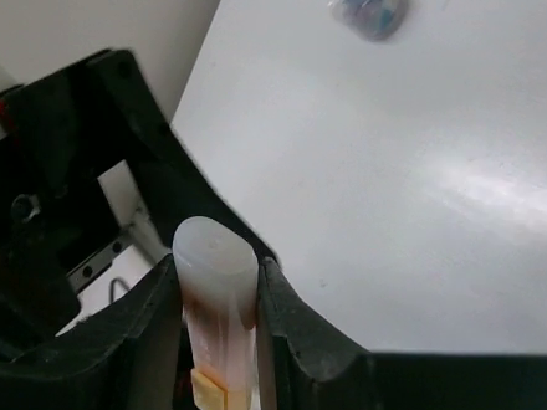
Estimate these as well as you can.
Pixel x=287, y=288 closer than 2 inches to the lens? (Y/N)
N

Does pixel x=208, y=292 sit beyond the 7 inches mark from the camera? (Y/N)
N

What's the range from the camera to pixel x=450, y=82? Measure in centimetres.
Approximately 44.7 centimetres.

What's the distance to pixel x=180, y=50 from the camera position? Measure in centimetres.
Depth: 76.8 centimetres.

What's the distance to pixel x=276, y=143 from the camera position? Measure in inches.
Roughly 23.2 inches from the viewpoint.

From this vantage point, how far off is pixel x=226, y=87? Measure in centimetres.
Depth: 67.4 centimetres.

